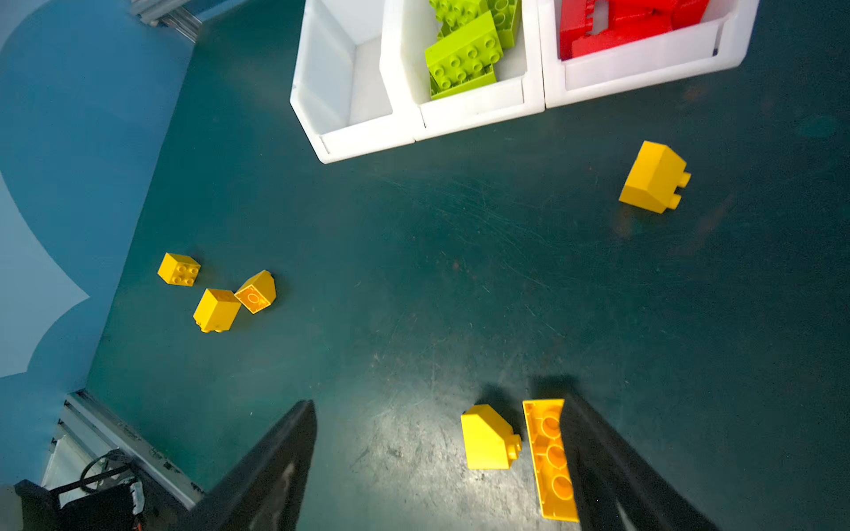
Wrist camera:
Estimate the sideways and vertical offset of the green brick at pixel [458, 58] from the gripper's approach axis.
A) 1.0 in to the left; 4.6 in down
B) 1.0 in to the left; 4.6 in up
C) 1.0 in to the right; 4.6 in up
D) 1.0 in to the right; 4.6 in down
C) 1.0 in to the right; 4.6 in up

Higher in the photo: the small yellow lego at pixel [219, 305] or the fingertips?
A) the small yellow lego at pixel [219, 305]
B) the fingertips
A) the small yellow lego at pixel [219, 305]

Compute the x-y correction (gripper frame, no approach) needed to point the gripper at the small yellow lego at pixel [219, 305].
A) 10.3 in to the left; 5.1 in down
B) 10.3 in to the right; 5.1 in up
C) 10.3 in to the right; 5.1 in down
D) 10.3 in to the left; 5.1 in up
A) 10.3 in to the left; 5.1 in down

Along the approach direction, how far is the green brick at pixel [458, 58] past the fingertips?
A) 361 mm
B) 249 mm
B) 249 mm

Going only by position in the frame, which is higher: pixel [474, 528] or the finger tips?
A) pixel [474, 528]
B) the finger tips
B) the finger tips

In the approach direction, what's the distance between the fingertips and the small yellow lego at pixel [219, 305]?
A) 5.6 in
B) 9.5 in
B) 9.5 in

